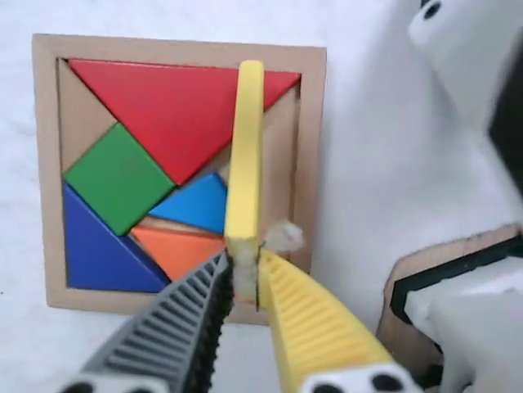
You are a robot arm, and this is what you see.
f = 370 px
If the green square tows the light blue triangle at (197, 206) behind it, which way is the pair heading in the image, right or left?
left
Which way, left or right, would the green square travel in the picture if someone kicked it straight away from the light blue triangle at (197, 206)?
left
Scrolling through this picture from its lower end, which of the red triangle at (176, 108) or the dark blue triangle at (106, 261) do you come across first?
the dark blue triangle
